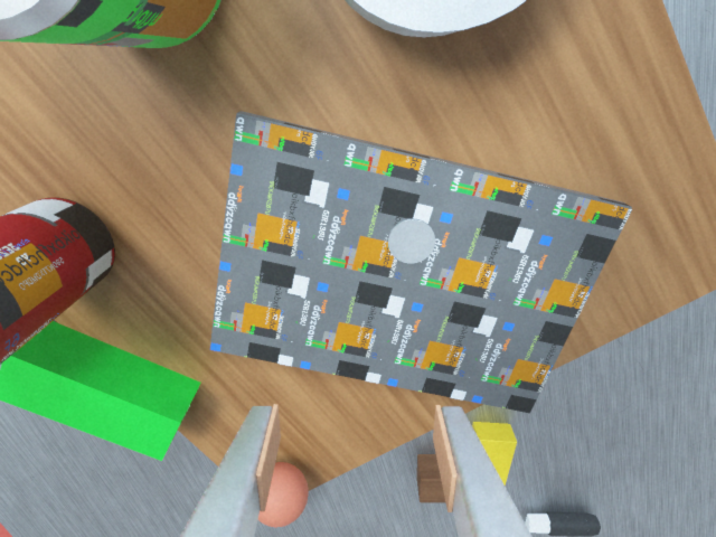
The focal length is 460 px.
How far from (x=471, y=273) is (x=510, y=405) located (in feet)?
0.323

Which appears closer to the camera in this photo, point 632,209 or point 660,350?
point 632,209

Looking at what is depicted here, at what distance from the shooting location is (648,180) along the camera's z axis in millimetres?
238

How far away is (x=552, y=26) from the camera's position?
0.688ft

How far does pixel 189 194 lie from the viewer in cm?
24.6

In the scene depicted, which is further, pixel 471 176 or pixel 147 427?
pixel 147 427

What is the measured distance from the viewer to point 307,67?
219 mm

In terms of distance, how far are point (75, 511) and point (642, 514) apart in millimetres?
433

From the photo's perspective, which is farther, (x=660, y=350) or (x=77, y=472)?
(x=77, y=472)

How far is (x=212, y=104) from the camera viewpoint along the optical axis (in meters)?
0.227

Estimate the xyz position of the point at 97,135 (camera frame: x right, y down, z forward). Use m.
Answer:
(-0.133, -0.068, 0.235)

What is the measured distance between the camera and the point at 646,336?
0.279m

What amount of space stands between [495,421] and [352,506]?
0.422ft

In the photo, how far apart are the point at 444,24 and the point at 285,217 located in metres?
0.119

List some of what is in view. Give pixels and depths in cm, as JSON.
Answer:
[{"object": "coin", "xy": [411, 241], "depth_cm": 24.3}, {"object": "plug", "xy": [564, 524], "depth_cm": 33.3}, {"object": "ball", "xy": [285, 496], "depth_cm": 29.6}, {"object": "book", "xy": [382, 308], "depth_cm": 26.3}, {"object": "block", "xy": [97, 389], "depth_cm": 25.7}]

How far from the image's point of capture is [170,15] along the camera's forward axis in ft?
0.552

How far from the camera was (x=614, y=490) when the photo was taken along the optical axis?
1.095 ft

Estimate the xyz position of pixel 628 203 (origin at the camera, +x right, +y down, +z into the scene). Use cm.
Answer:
(14.4, -3.5, 24.4)
